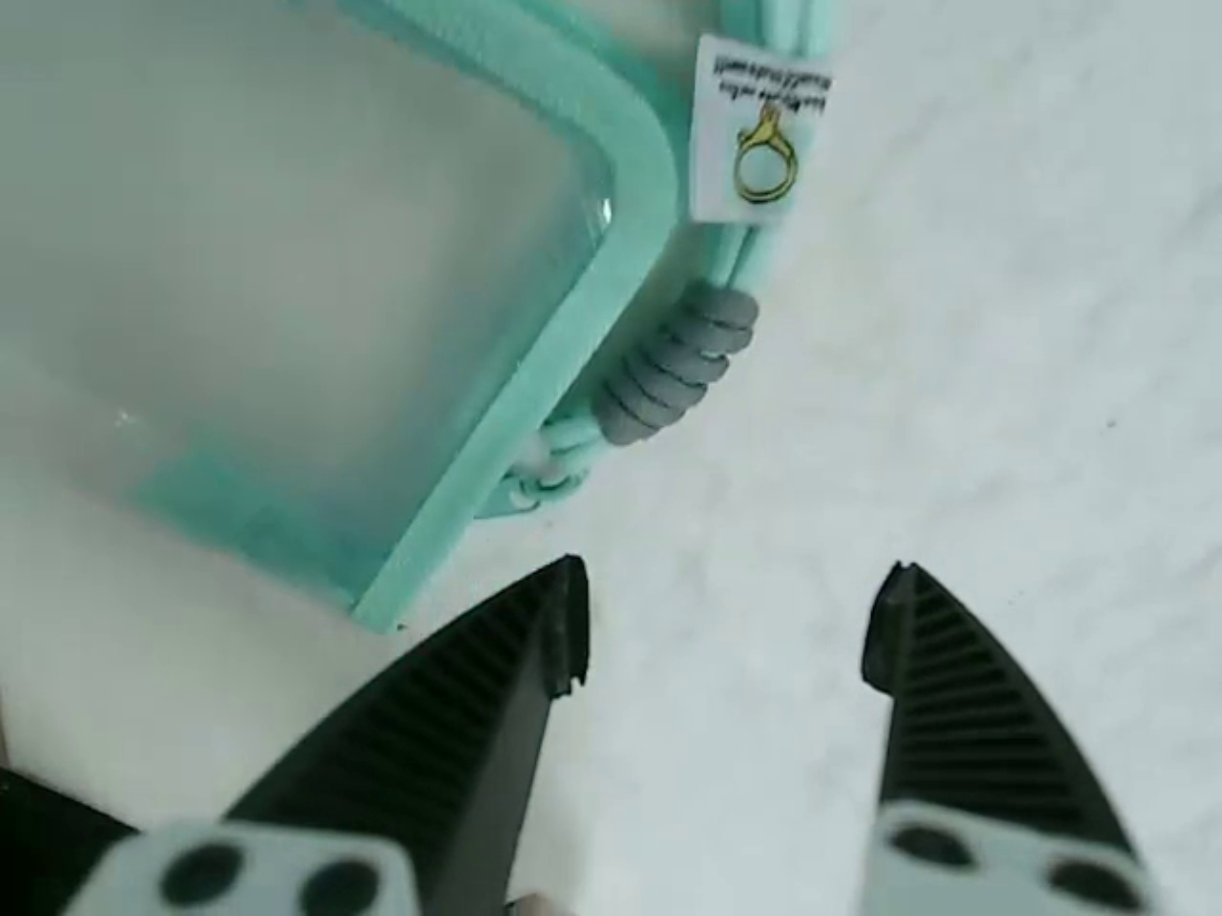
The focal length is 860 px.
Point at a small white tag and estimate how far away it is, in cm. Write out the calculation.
Position in the image: (760, 100)
Opposite edges: (693, 126), (812, 137)
Apparent span = √((812 - 693)² + (137 - 126)²) = 120 px
Actual span ≈ 2.1 cm
Distance from the camera = focal length × actual span / apparent span = 860 × 2.1 / 120 = 15.1 cm
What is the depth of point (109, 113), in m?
0.16
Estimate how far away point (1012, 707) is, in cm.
9.6
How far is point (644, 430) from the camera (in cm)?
17.9
